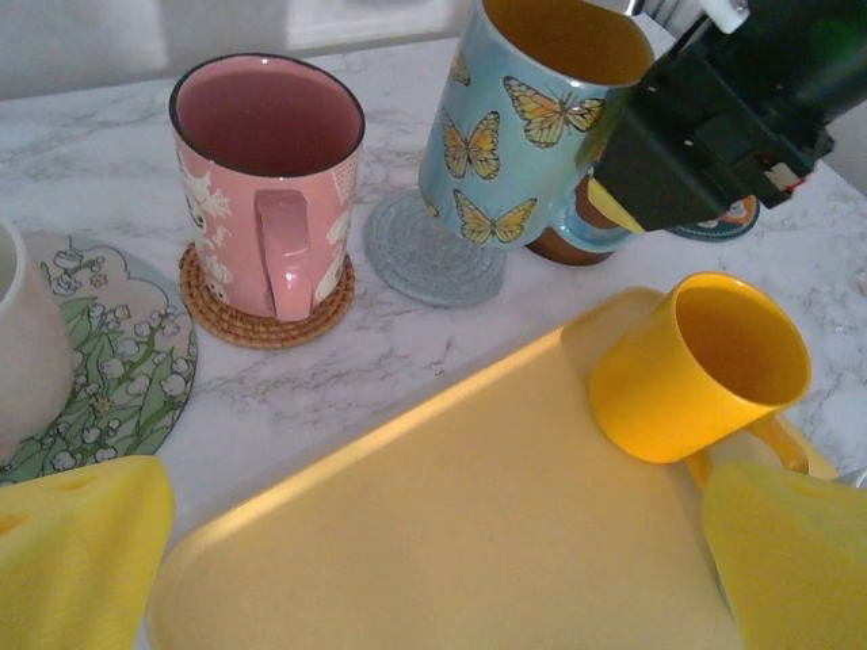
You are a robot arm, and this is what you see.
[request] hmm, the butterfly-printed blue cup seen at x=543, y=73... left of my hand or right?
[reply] right
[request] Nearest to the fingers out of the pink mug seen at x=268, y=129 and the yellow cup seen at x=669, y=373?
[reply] the yellow cup
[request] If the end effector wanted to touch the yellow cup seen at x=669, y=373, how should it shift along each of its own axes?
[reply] 116 mm right, 80 mm down and 153 mm forward
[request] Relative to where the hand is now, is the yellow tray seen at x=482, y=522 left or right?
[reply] right
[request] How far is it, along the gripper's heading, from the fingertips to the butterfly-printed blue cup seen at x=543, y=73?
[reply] 164 mm
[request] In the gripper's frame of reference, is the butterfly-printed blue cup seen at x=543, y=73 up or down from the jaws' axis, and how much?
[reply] 56 mm up
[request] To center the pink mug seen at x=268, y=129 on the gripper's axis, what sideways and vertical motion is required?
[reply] 93 mm left and 23 mm up
